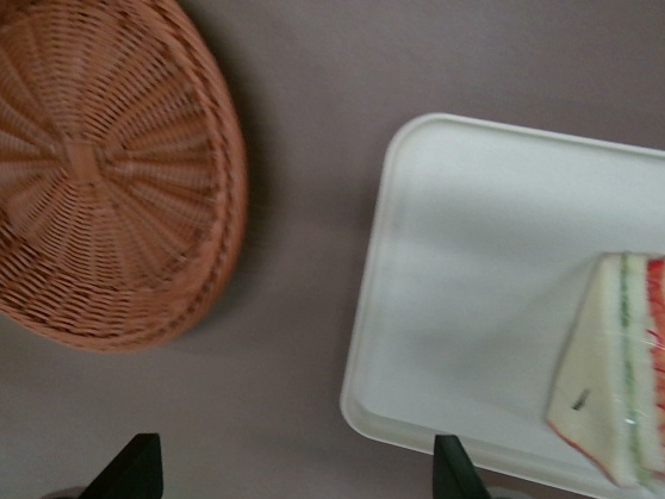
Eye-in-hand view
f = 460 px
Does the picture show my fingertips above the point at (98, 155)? No.
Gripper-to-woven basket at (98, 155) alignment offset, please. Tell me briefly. The move is 16.9 cm left and 12.4 cm up.
